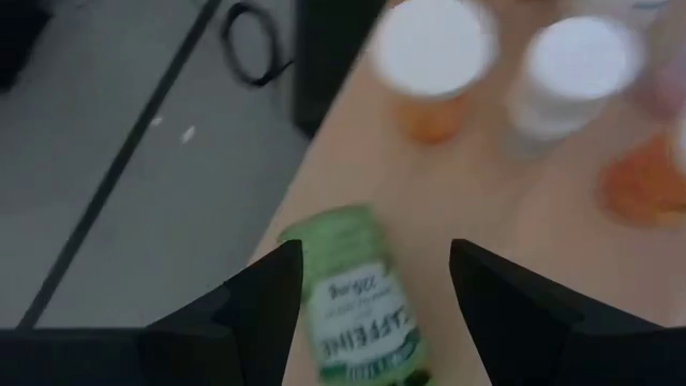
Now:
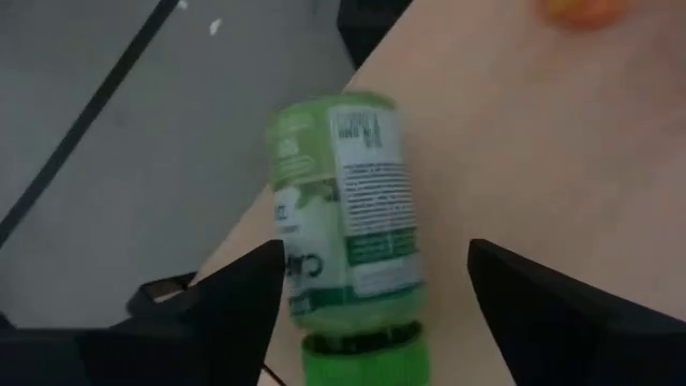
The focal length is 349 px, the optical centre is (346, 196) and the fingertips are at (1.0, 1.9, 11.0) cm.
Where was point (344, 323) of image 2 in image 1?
out of view
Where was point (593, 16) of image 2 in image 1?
[435, 136]
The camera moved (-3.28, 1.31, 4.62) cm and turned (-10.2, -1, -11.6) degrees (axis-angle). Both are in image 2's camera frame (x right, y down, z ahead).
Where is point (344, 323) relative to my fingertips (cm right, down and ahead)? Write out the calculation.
In image 1: out of view, so can't triangulate
Estimated depth ≈ 9.9 cm
Right of the camera = (x − centre x) × depth / focal length = (344 − 346) × 9.9 / 349 = -0.1 cm
Down from the camera = (y − centre y) × depth / focal length = (323 − 196) × 9.9 / 349 = 3.6 cm
Offset = (right, down, depth) − fingertips = (-0.1, 3.6, 9.9) − (1.0, 1.9, 11.0) = (-1.1, 1.7, -1.1) cm
Between the fingers? maybe
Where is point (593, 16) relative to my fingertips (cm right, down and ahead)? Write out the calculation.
In image 1: (435, 136)
Lens distortion: small
With the camera's turn undone = (435, 136) rotated by (10.2, 1, 11.6) degrees = (463, 90)
Shift in x = 463 − 593 = -130 px
Pixels from centre = 463 − 346 = 117 px
Depth = (focal length × move right − pixels from centre × move ahead) / shift = (349 × (-3.28) − 117 × 4.62) / (-130) = (-1144.72 − 540.54) / (-130) = -1685.26 / (-130) = 13.0 cm
Right of the camera ≈ 9.4 cm
Down from the camera ≈ -6.9 cm
Offset = (right, down, depth) − fingertips = (9.4, -6.9, 13.0) − (1.0, 1.9, 11.0) = (8.4, -8.8, 2.0) cm
Between the fingers? no
